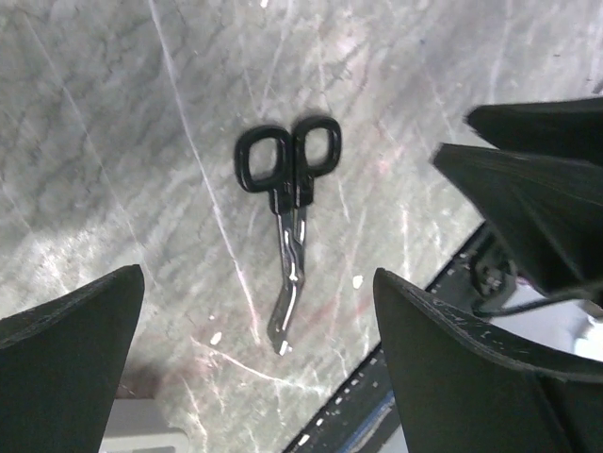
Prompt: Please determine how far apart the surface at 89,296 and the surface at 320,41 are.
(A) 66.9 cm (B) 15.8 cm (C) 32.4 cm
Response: B

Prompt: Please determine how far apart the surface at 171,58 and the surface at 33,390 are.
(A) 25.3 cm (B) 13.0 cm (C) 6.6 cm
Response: B

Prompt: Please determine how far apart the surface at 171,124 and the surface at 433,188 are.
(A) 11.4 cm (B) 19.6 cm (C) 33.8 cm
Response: B

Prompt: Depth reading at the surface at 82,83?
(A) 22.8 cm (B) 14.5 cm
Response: B

